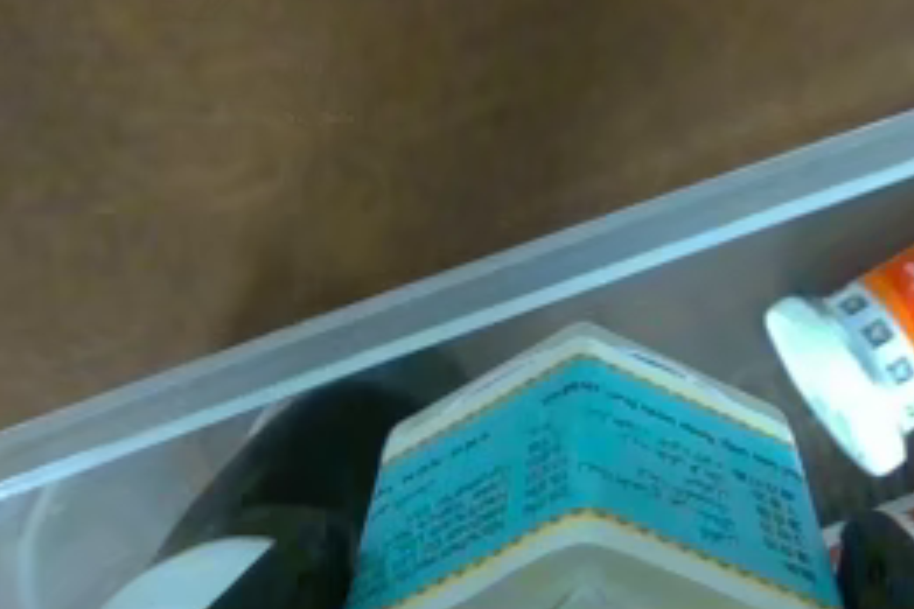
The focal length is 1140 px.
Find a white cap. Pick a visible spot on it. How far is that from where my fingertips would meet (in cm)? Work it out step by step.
Where the fingertips would meet: pixel (597, 576), depth ≈ 9.5 cm
White cap: pixel (859, 414), depth ≈ 19.5 cm
Forward = object depth - fingertip depth = 19.5 - 9.5 = 10.0 cm
Right of the fingertips ≈ 4.4 cm
Down from the fingertips ≈ 0.8 cm
Total distance = sqrt(forward^2 + right^2 + down^2) = sqrt(10.0^2 + 4.4^2 + 0.8^2) = 11.0 cm
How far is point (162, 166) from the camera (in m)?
0.212
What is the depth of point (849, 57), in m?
0.225
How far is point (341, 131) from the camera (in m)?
0.215
